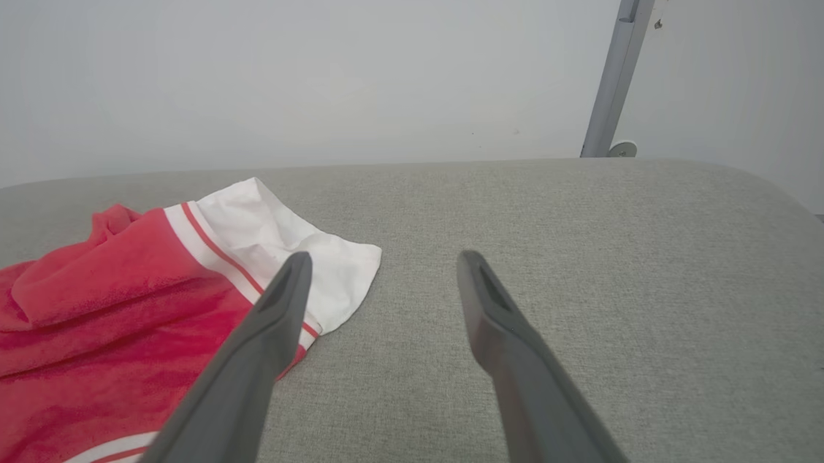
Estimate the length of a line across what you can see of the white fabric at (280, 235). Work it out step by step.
Physical span: about 12.5 cm
Edge pixels: (223, 189), (362, 301)
Span in the image = sqrt((362 - 223)^2 + (301 - 189)^2) = 179 px
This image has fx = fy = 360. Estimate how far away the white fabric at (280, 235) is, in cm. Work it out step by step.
Distance from the camera = focal length * physical span / span in the image = 360 * 12.5 / 179 = 25.1 cm
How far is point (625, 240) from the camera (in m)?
0.29
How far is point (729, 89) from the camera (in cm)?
56.0
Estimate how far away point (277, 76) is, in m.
0.54
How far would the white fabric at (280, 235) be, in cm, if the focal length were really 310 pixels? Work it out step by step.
Distance from the camera = focal length * physical span / span in the image = 310 * 12.5 / 179 = 21.6 cm
